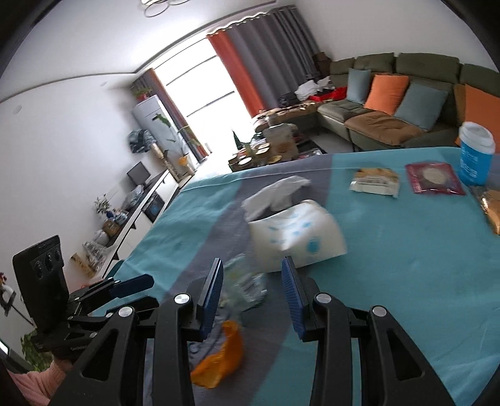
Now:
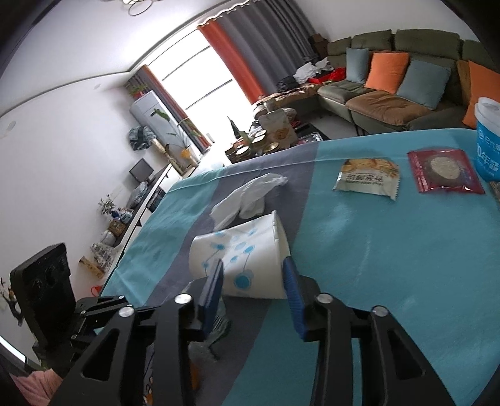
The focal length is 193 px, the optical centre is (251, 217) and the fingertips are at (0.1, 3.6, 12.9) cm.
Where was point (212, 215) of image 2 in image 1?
[244, 207]
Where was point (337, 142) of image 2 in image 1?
[349, 155]
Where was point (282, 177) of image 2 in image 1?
[305, 179]
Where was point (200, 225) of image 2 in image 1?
[226, 217]
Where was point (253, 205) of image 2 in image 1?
[283, 200]
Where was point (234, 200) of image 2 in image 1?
[265, 195]
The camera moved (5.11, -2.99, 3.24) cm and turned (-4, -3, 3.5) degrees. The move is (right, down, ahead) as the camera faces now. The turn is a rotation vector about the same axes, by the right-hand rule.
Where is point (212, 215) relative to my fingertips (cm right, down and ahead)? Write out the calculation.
Same point in image 1: (244, 207)
Lens distortion: small
Without the rotation = (244, 207) rotated by (4, 3, -3.5) degrees = (253, 194)
Shift in x = 253 - 212 = 41 px
Pixels from centre = 253 - 251 = 2 px
Depth = (focal length * move right - pixels from centre * move ahead) / shift = (193 * 5.11 - 2 * 3.24) / 41 = (986.23 - 6.48) / 41 = 979.75 / 41 = 23.9 cm
Right of the camera: about -5.0 cm
Down from the camera: about -0.2 cm
From the fingertips = (right, down, depth) - fingertips = (-5.0, -0.2, 23.9) - (0.1, 3.6, 12.9) = (-5.1, -3.8, 11.0) cm
Between the fingers? no
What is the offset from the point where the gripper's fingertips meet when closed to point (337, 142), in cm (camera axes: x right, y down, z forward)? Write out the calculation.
Same point in image 1: (349, 155)
Lens distortion: too large to triangulate
Depth: about 22.4 cm
Right of the camera: about 11.4 cm
Down from the camera: about -9.8 cm
From the fingertips = (right, down, depth) - fingertips = (11.4, -9.8, 22.4) - (0.1, 3.6, 12.9) = (11.3, -13.4, 9.5) cm
Between the fingers? no
